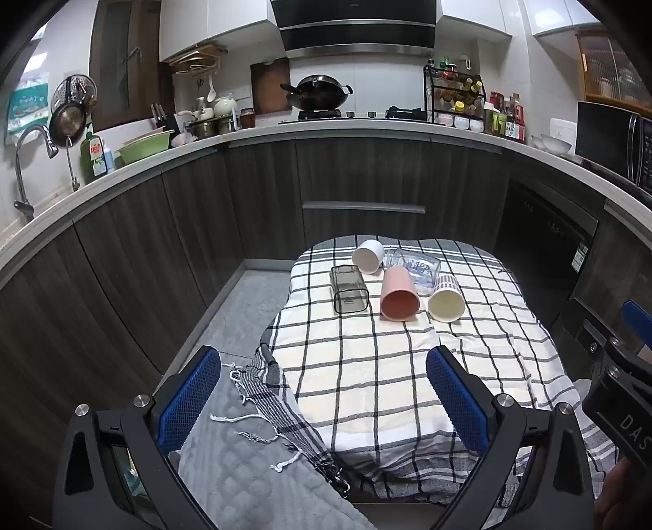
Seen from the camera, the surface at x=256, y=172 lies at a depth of 113.4 cm.
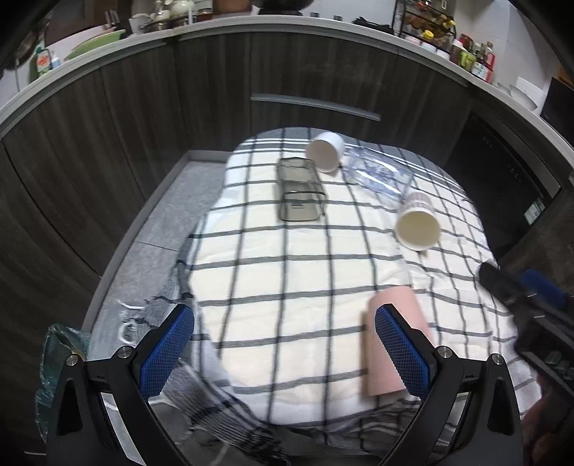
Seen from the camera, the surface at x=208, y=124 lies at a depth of 98.7 cm.
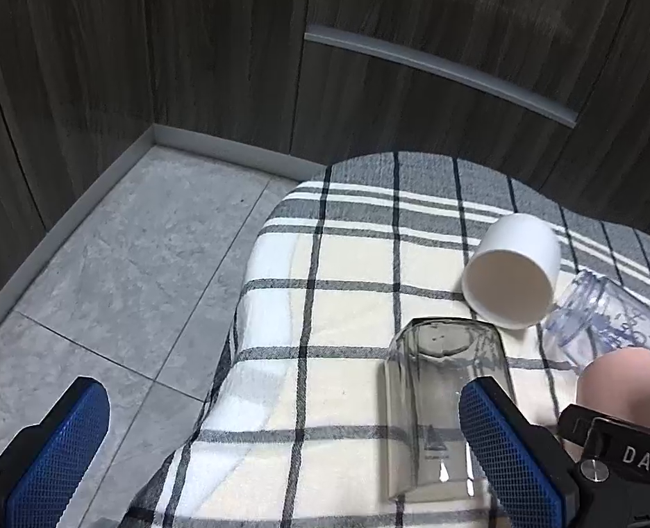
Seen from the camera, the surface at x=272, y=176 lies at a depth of 112.5 cm.
